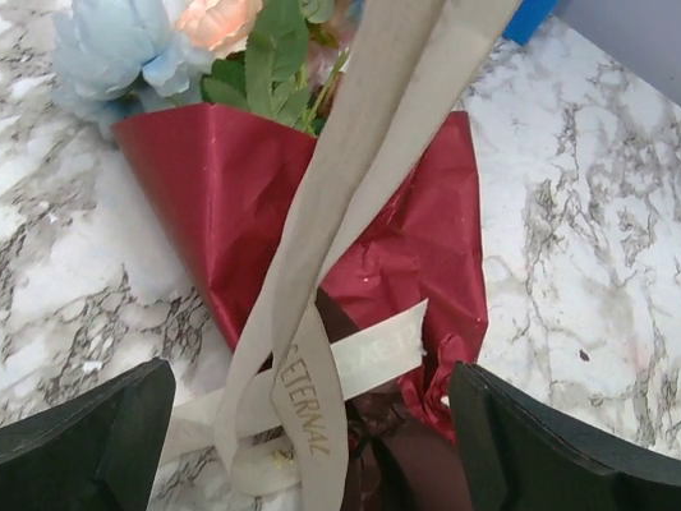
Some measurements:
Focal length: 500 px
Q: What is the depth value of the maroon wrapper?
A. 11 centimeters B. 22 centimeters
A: B
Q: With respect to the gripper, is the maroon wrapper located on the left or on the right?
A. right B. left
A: B
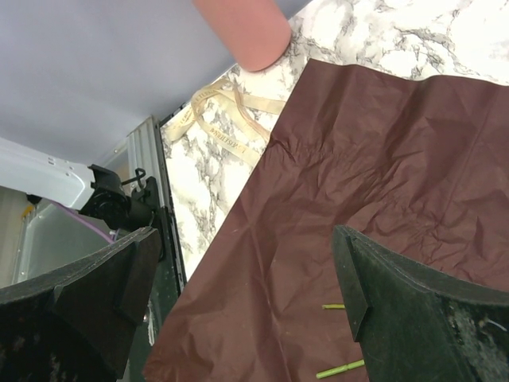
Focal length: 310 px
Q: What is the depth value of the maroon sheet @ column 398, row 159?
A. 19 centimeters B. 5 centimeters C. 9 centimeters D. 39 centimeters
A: D
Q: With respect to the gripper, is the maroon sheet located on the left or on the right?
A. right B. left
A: A
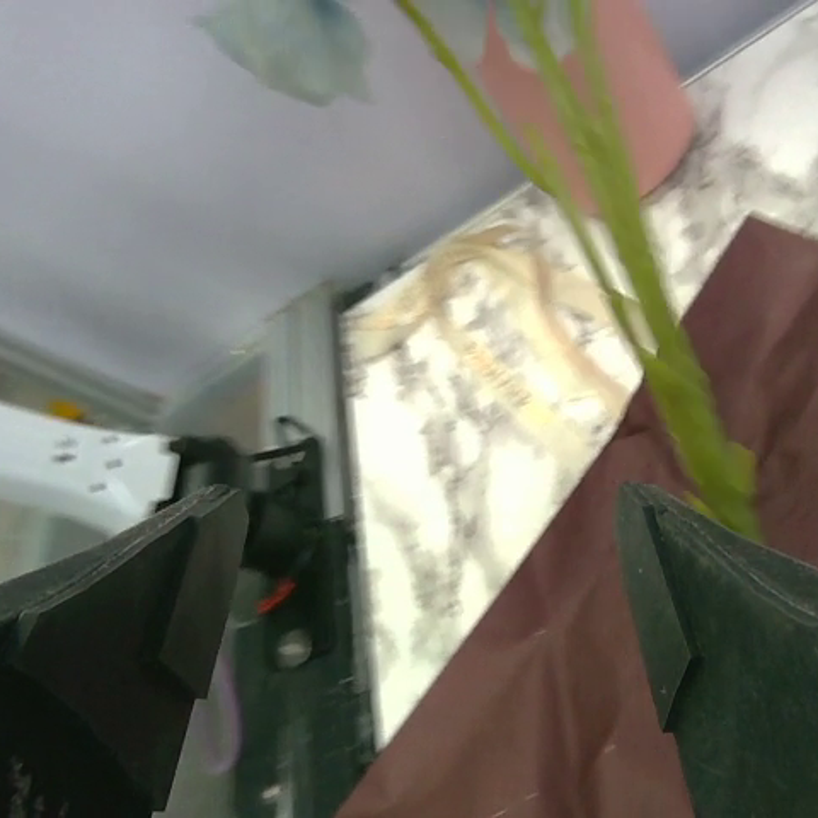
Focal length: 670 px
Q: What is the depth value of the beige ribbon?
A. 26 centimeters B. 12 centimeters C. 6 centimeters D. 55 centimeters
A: D
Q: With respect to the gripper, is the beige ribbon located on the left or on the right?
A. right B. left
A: A
